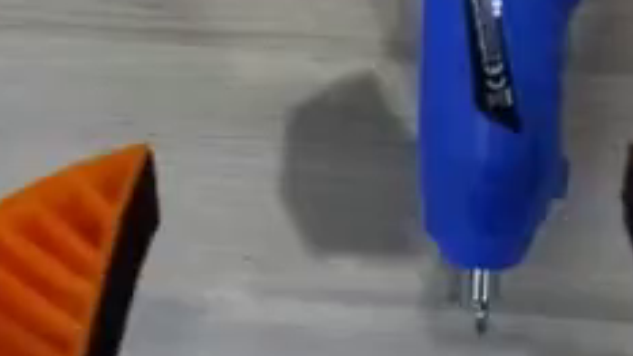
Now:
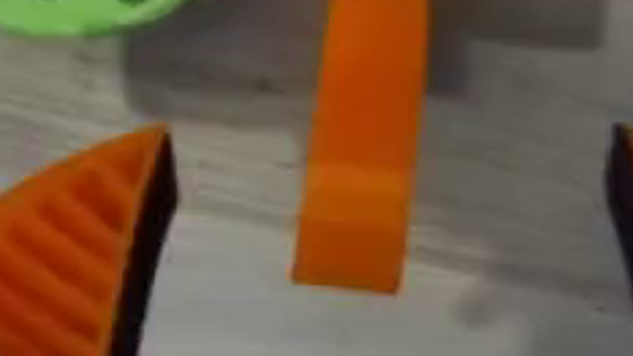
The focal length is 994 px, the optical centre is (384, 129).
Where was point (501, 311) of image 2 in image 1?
[245, 77]
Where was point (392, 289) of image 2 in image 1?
out of view
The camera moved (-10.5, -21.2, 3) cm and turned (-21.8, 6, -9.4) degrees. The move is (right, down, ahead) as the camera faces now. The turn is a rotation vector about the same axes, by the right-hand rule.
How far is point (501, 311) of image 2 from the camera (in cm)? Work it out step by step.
Same point in image 1: (245, 77)
Lens distortion: small
Without the rotation = (245, 77) rotated by (21.8, -6, 9.4) degrees = (161, -370)
Parallax in y = -370 - 311 = -681 px
Pixels from centre = -370 - 129 = -499 px
Depth = (focal length × move down - pixels from centre × move ahead) / parallax = (994 × (-21.2) - (-499) × 3) / (-681) = (-21072.8 - (-1497)) / (-681) = -19575.8 / (-681) = 28.7 cm
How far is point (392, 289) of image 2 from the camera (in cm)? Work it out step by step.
Same point in image 1: out of view, so can't triangulate
Depth by eye ≈ 17.4 cm
